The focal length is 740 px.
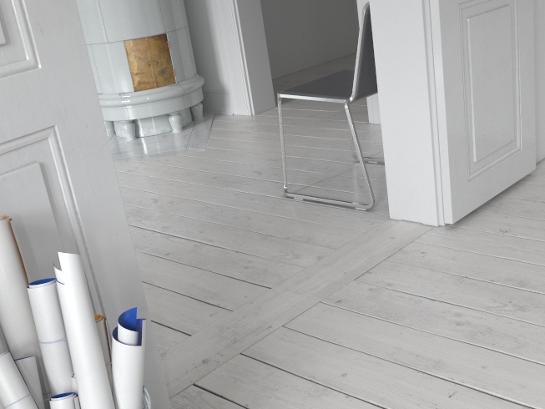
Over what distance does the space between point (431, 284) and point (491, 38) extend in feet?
3.19

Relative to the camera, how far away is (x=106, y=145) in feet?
5.21

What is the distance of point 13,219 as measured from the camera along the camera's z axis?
1413mm

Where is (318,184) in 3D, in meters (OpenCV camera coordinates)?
(0.21, -0.09, 3.41)

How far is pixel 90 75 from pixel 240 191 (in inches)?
77.2

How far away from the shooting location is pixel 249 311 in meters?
2.28

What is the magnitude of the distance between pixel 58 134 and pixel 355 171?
86.0 inches

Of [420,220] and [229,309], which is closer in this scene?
[229,309]

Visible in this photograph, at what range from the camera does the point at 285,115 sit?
16.1ft

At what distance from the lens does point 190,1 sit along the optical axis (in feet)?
16.7

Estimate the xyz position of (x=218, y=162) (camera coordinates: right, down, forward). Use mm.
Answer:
(-293, -227, 4034)

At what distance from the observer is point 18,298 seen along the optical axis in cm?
131

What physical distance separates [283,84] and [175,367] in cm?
420

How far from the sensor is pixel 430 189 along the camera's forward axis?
268cm

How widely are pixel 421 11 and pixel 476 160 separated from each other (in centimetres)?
60

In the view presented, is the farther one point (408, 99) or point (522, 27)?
point (522, 27)

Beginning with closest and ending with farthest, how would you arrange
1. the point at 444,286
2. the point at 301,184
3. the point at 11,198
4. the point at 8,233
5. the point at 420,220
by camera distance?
the point at 8,233 → the point at 11,198 → the point at 444,286 → the point at 420,220 → the point at 301,184

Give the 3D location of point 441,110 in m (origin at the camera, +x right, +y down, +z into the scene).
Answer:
(0.58, -0.32, 2.53)

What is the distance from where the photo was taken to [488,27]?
2.65 metres

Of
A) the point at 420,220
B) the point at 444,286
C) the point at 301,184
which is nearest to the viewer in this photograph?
the point at 444,286

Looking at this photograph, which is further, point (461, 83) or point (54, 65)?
point (461, 83)

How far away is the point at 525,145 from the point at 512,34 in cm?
46

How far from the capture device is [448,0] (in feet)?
8.02
